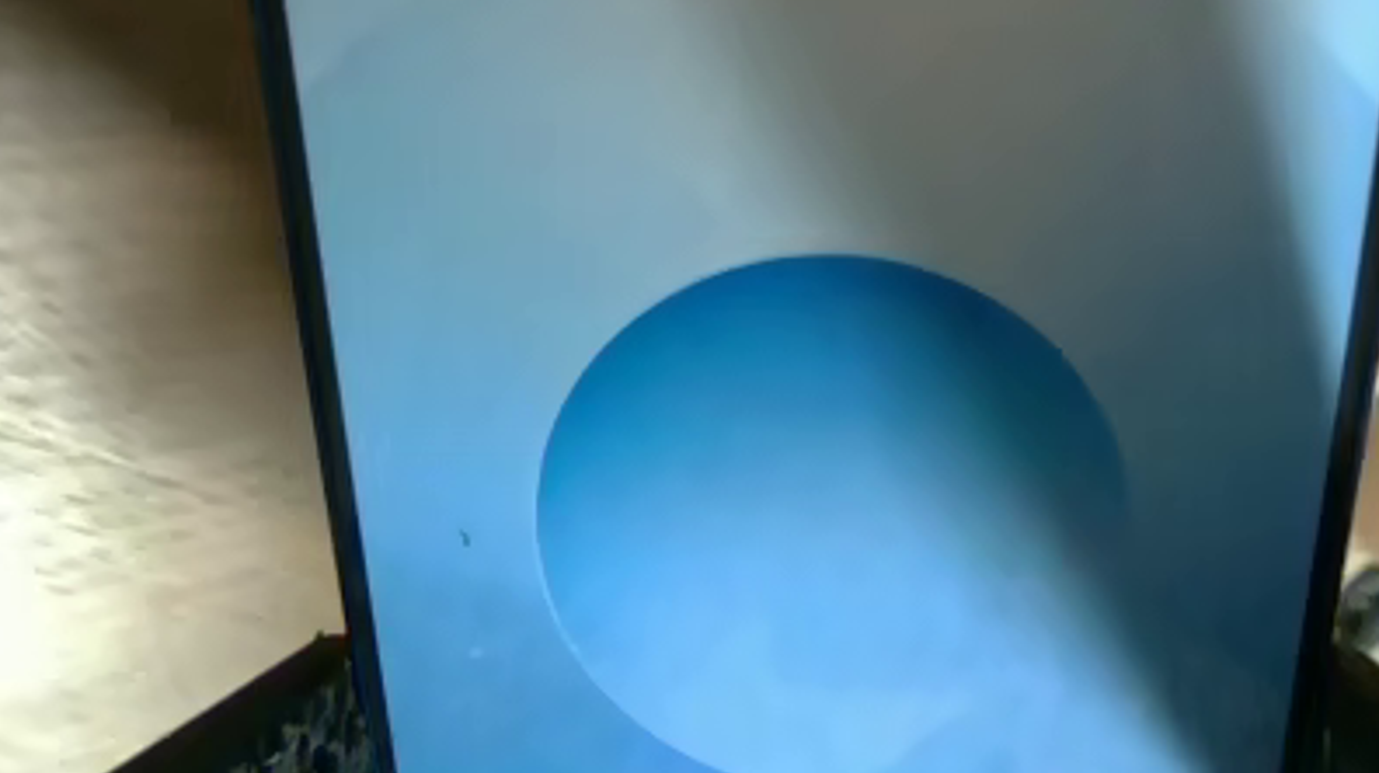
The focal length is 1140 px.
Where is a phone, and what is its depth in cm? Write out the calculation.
Location: (844, 137)
Edge pixels: (311, 374), (1370, 374)
Span in the image = 1370 - 311 = 1059 px
Real span ~ 7.3 cm
Depth = focal length * real span / span in the image = 1140 * 7.3 / 1059 = 7.9 cm
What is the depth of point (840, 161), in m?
0.073
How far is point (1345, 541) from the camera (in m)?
0.082
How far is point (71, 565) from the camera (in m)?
0.136
